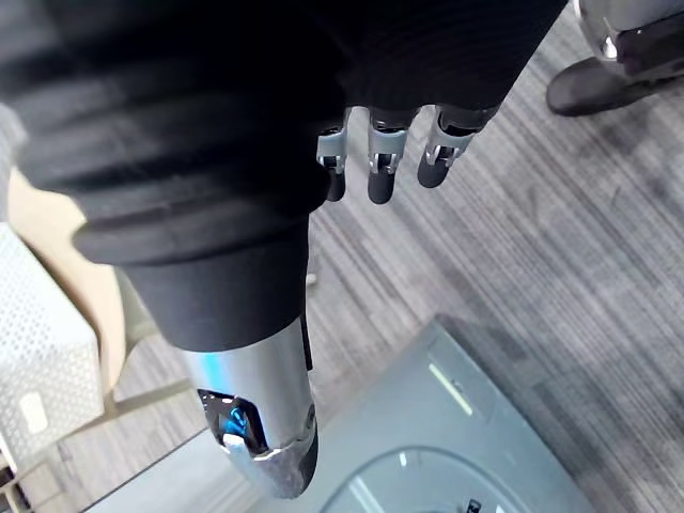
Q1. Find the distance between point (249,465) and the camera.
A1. 7.6 cm

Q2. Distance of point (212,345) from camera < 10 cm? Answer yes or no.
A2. yes

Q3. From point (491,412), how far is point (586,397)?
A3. 15.6 cm

